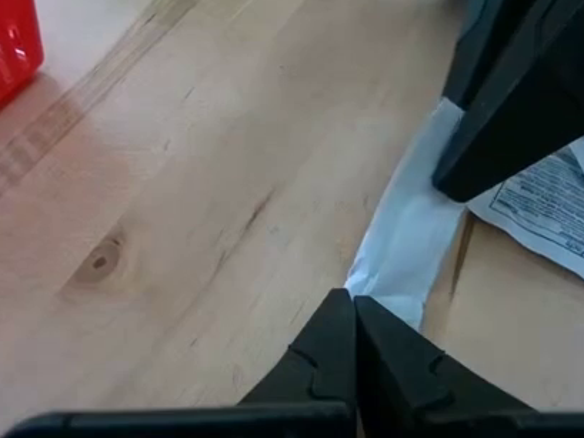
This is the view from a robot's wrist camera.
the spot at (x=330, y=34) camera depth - 173 millimetres
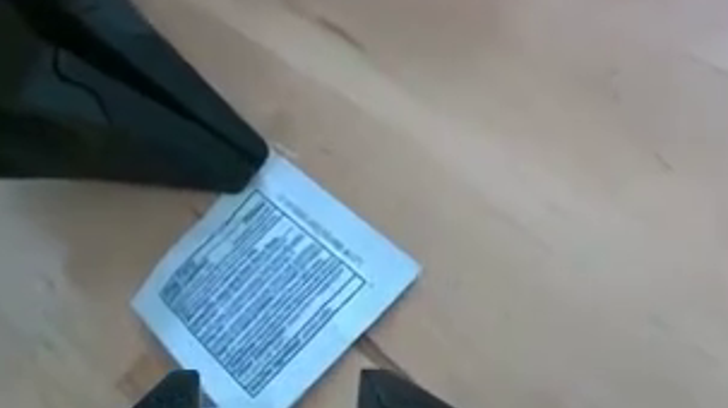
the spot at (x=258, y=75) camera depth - 197 millimetres
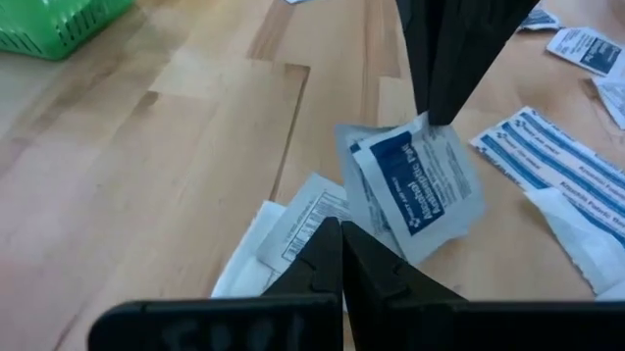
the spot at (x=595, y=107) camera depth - 192 millimetres
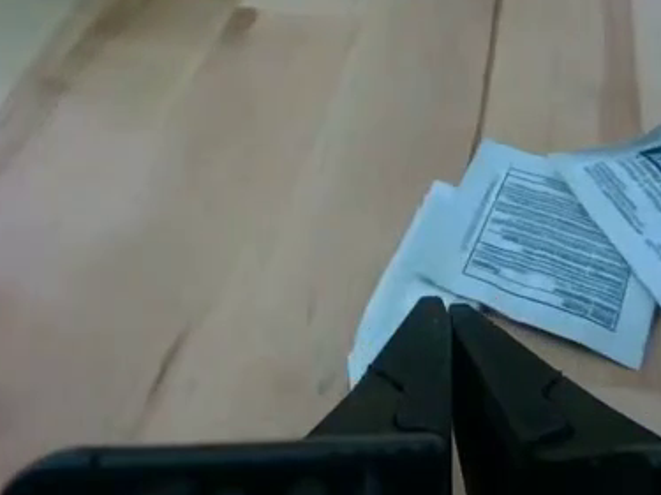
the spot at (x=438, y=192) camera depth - 141 millimetres
